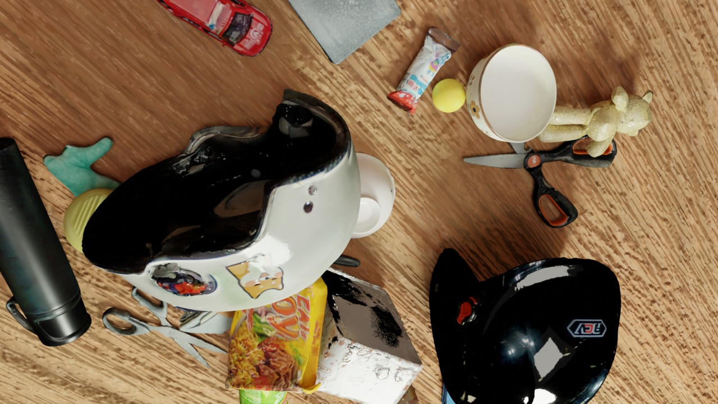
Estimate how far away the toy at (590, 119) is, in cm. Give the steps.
Endpoints: (538, 136), (652, 100)
Real size ≈ 15.4 cm
Size in the image = sqrt((652 - 538)^2 + (136 - 100)^2) = 120 px
Focal length ≈ 510 px
Distance from the camera = focal length * real size / size in the image = 510 * 15.4 / 120 = 65.5 cm
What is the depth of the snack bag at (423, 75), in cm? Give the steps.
Endpoints: (446, 33), (396, 105)
Real size ≈ 10.4 cm
Size in the image = sqrt((446 - 396)^2 + (105 - 33)^2) = 88 px
Distance from the camera = focal length * real size / size in the image = 510 * 10.4 / 88 = 60.3 cm
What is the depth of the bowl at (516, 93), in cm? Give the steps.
Endpoints: (512, 43), (513, 143)
Real size ≈ 11.9 cm
Size in the image = sqrt((513 - 512)^2 + (143 - 43)^2) = 100 px
Distance from the camera = focal length * real size / size in the image = 510 * 11.9 / 100 = 60.7 cm
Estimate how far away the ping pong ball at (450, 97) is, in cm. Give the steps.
Endpoints: (448, 78), (448, 113)
Real size ≈ 4.2 cm
Size in the image = 113 - 78 = 35 px
Distance from the camera = focal length * real size / size in the image = 510 * 4.2 / 35 = 61.2 cm
